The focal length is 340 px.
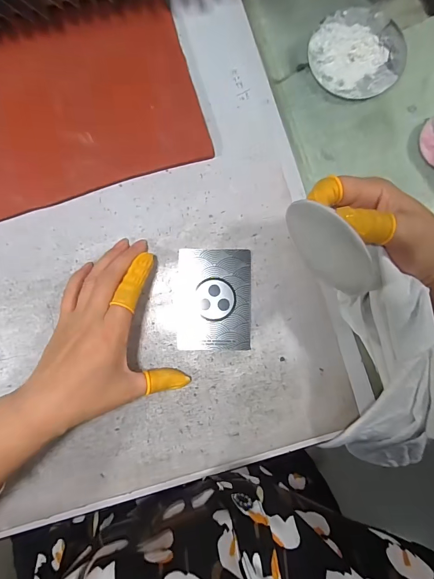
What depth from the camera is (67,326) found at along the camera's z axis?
0.270m

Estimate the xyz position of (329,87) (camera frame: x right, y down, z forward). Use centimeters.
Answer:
(10.2, -18.3, 30.9)

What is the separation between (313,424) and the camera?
0.283 m

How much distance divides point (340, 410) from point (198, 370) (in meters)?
0.123

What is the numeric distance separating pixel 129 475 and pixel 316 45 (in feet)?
1.359

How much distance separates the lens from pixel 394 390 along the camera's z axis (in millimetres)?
238

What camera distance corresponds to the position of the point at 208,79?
310 millimetres

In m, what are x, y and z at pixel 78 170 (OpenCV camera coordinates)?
(-0.124, -0.106, 0.302)

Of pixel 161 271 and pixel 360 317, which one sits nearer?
pixel 360 317

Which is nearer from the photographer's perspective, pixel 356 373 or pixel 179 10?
pixel 356 373

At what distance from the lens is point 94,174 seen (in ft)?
0.992

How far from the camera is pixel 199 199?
30.3 centimetres

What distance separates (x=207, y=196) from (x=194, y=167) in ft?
0.095

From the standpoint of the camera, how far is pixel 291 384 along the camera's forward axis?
0.939 ft

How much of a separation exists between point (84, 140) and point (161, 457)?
11.18 inches

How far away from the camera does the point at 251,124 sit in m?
0.305

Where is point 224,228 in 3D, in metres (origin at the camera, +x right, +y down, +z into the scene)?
(0.007, -0.054, 0.299)

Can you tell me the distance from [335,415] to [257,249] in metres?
0.154

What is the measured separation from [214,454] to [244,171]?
0.246 meters

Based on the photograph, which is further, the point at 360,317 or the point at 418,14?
the point at 418,14

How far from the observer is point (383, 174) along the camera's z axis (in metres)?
0.302
